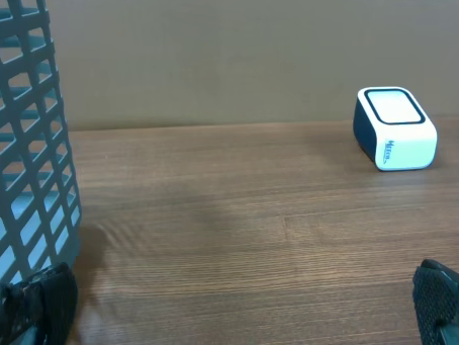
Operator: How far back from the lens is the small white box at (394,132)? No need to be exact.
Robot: The small white box at (394,132) sits about 45 cm away.
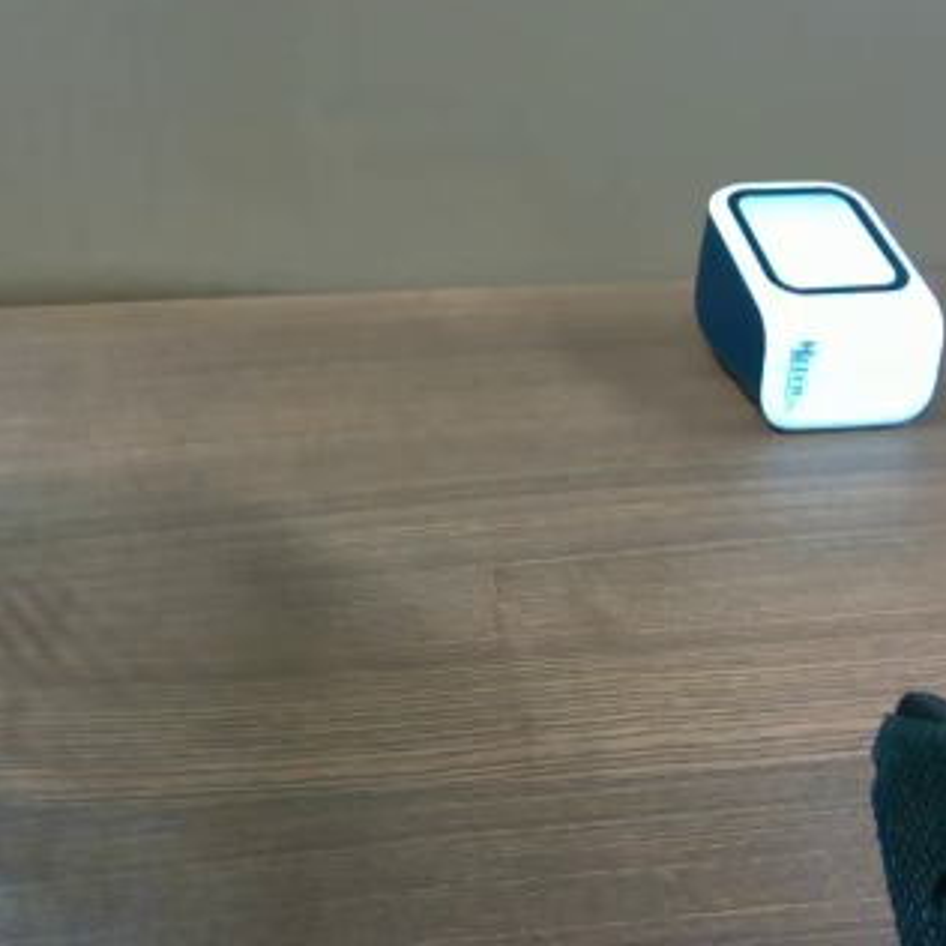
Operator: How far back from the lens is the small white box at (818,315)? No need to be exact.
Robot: The small white box at (818,315) sits about 45 cm away.
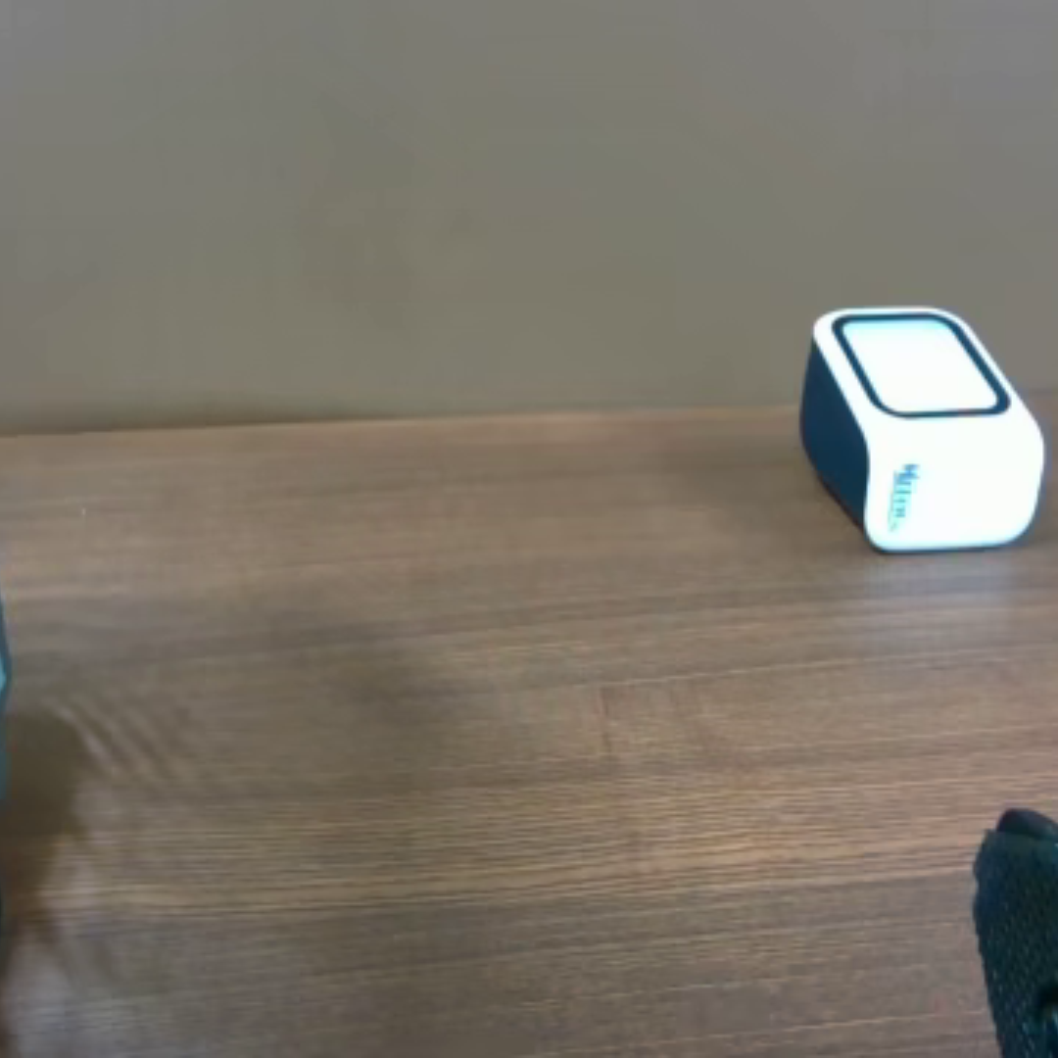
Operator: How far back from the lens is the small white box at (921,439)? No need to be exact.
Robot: The small white box at (921,439) sits about 45 cm away.
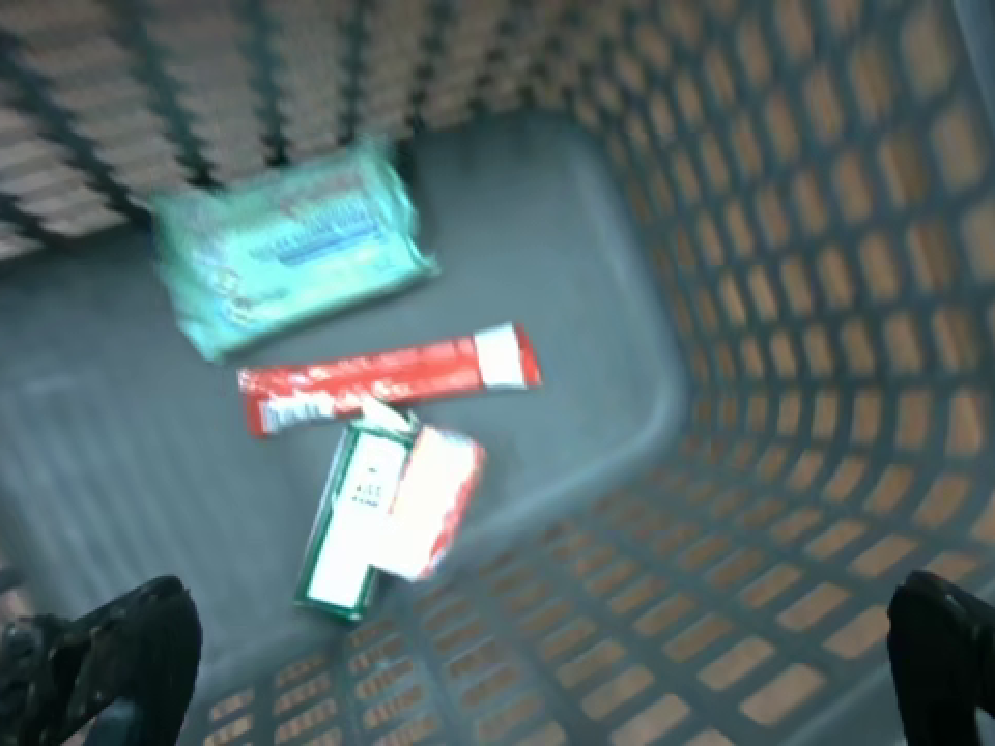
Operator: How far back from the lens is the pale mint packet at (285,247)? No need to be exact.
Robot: The pale mint packet at (285,247) sits about 32 cm away.
